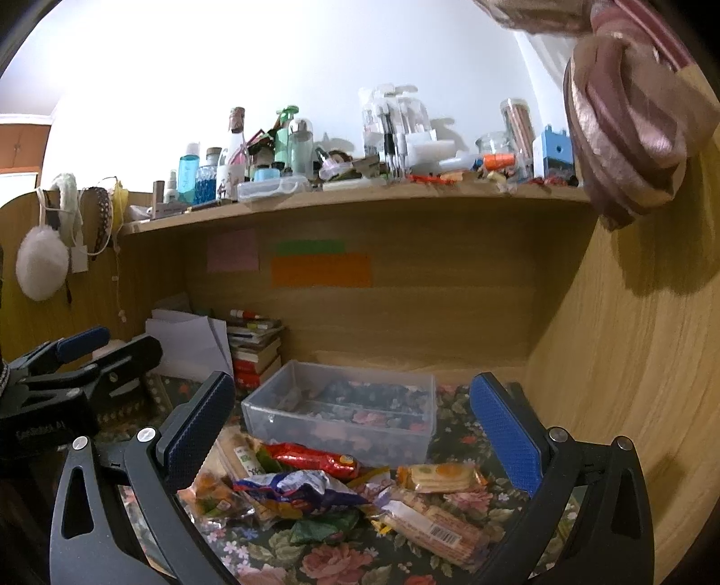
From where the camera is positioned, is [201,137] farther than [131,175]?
No

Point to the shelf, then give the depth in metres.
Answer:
[360,200], 0.280 metres

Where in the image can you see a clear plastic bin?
[342,419]

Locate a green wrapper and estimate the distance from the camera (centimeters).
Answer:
[324,527], 19.5 centimeters

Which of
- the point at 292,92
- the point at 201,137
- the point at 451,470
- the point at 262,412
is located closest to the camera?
the point at 451,470

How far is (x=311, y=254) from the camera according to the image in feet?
1.717

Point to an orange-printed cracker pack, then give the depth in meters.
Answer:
(439, 477), 0.264 meters

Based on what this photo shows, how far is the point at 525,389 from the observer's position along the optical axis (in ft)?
1.478

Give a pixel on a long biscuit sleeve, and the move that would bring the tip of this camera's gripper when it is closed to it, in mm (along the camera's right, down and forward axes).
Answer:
[437,529], offset (73, 169, 49)

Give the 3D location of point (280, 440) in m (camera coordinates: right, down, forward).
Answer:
(-0.103, 0.195, 0.343)

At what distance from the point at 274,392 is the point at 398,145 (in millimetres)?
392

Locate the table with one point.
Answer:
(324, 563)

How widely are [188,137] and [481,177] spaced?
70.4 centimetres

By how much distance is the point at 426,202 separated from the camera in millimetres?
302

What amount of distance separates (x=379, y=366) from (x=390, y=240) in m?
0.244

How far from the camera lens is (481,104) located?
1.309 ft

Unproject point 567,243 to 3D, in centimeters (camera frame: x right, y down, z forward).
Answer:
(30.7, -8.1, 31.0)

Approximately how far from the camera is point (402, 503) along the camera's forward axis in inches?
8.23

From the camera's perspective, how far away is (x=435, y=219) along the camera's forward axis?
45.9 cm

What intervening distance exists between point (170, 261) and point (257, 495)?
562 mm

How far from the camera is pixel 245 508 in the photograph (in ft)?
0.691

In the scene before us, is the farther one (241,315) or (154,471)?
(241,315)

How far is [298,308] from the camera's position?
55.4cm
